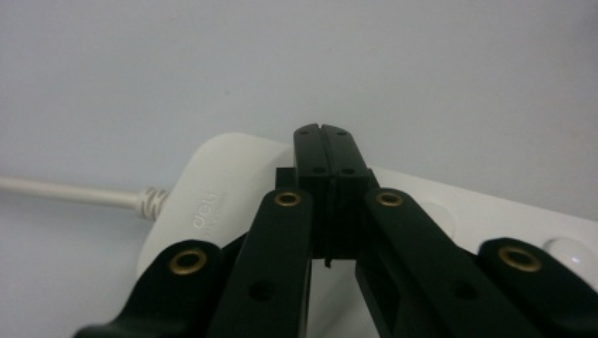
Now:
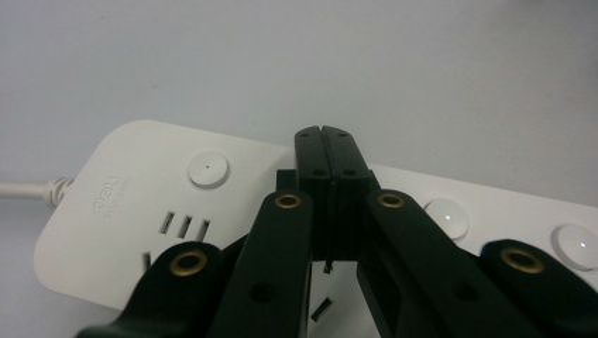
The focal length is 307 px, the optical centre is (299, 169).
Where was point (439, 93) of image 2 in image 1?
[522, 115]
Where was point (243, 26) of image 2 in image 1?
[312, 34]
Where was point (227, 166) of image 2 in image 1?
hidden
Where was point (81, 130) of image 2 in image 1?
[155, 135]
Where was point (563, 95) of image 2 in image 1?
out of view
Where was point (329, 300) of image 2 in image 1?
moved
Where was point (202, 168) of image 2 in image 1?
hidden
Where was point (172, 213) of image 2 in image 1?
hidden
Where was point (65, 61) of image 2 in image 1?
[137, 63]
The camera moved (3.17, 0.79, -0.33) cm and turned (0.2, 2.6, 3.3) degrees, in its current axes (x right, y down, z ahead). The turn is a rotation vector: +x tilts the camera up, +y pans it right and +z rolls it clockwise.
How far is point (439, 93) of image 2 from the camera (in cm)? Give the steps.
Match in image 1: (522, 115)
Lens distortion: small
With the camera's turn undone = (522, 115) rotated by (-0.2, -2.6, -3.3) degrees = (498, 106)
Disparity in x = 498 − 439 = 59 px
Pixels from centre = 498 − 299 = 199 px
Depth = (focal length × move right − pixels from centre × move ahead) / disparity = (307 × 3.17 − 199 × (-0.33)) / 59 = (973.19 − (-65.67)) / 59 = 1038.86 / 59 = 17.6 cm
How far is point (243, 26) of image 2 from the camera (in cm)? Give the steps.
Match in image 1: (312, 34)
Lens distortion: small
With the camera's turn undone = (312, 34) rotated by (-0.2, -2.6, -3.3) degrees = (290, 35)
Disparity in x = 290 − 243 = 47 px
Pixels from centre = 290 − 299 = -9 px
Depth = (focal length × move right − pixels from centre × move ahead) / disparity = (307 × 3.17 − (-9) × (-0.33)) / 47 = (973.19 − 2.97) / 47 = 970.22 / 47 = 20.6 cm
